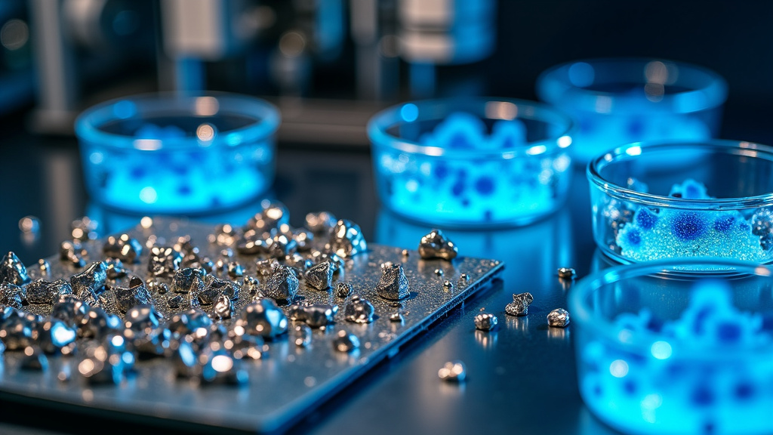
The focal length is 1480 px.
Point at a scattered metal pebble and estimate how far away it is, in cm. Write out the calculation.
Location: (314, 314)
Edge pixels: (290, 313), (335, 313)
Size in pixels = 335 - 290 = 45 px
Physical size ~ 1.2 cm
Distance = focal length * physical size / size in pixels = 1480 * 1.2 / 45 = 39.5 cm
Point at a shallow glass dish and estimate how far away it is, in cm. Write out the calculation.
Location: (472, 161)
Edge pixels: (373, 158), (569, 162)
Size in pixels = sqrt((569 - 373)**2 + (162 - 158)**2) = 196 px
Physical size ~ 6.3 cm
Distance = focal length * physical size / size in pixels = 1480 * 6.3 / 196 = 47.6 cm
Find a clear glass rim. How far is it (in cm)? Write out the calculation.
Location: (477, 106)
Edge pixels: (367, 127), (573, 127)
Size in pixels = 573 - 367 = 206 px
Physical size ~ 7.0 cm
Distance = focal length * physical size / size in pixels = 1480 * 7.0 / 206 = 50.3 cm
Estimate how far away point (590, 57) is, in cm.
60.1
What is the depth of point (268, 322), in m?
0.38
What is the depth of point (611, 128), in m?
0.52
